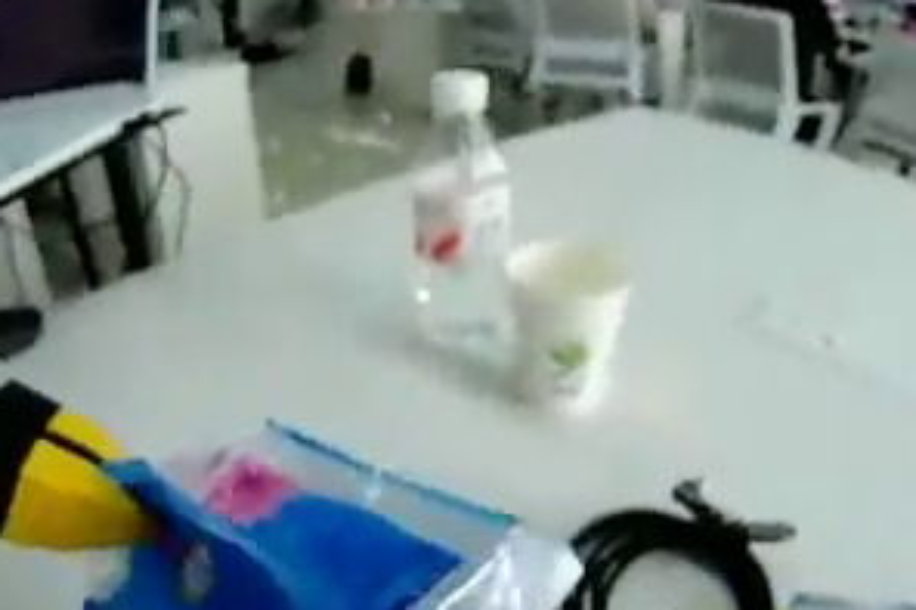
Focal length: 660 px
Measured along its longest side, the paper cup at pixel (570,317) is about 9.7 centimeters.
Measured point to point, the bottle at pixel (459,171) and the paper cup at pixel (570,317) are 11.0 centimeters apart.
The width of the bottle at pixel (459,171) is 5.6 centimeters.
